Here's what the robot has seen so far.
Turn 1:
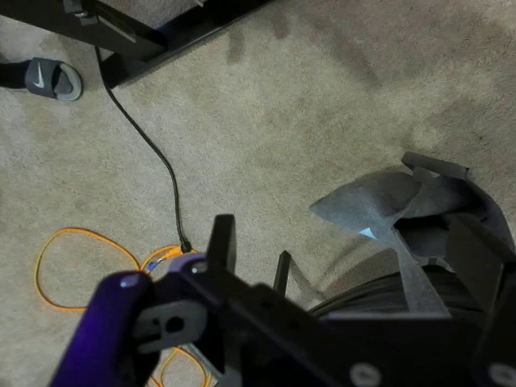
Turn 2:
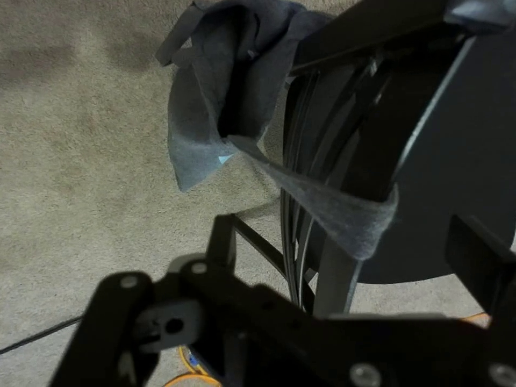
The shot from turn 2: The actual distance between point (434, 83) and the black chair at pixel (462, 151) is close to 56 cm.
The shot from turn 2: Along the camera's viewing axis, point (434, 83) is 15 cm out.
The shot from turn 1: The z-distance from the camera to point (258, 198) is 118 cm.
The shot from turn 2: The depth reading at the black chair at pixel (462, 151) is 64 cm.
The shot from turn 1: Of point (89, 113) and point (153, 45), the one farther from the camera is point (89, 113).
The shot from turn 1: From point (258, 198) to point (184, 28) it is 51 cm.
